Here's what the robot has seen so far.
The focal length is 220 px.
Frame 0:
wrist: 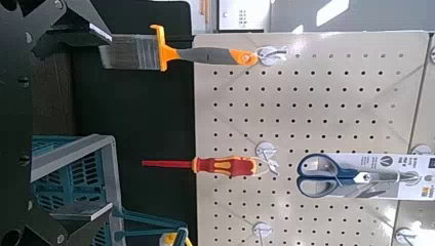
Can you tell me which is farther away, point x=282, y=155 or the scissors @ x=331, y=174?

Point x=282, y=155 is more distant.

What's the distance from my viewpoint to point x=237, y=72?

That's 404mm.

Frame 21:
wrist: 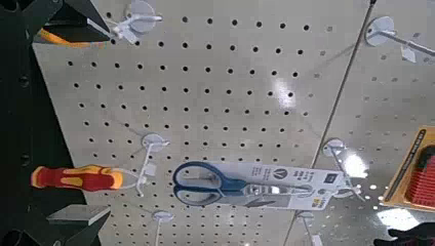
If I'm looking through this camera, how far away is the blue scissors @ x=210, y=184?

About 272mm.

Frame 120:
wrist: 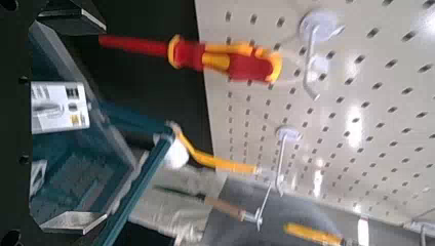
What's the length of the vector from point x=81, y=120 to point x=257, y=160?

The distance is about 310mm.

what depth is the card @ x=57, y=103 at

Looks like 262mm.

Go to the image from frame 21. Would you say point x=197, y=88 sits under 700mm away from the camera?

Yes.

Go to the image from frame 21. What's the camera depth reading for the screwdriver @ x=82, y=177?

The camera is 260mm from the screwdriver @ x=82, y=177.

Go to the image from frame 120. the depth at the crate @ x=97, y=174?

I'd estimate 402mm.

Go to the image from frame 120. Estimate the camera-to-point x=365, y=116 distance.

The depth is 280mm.

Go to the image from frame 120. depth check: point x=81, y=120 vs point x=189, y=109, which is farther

Point x=189, y=109, it's more distant.

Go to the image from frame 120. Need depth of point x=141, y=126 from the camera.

The depth is 292mm.

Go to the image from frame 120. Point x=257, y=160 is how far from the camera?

The camera is 444mm from point x=257, y=160.

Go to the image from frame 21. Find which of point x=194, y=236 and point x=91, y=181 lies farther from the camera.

My answer is point x=194, y=236.

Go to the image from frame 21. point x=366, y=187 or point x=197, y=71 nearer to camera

Point x=197, y=71 is closest.

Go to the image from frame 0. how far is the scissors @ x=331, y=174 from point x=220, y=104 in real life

About 221mm apart.

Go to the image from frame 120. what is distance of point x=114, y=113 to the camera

Estimated at 281mm.

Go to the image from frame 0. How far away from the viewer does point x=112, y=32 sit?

Its depth is about 448mm.

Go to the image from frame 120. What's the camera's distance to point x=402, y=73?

It's roughly 227mm from the lens.

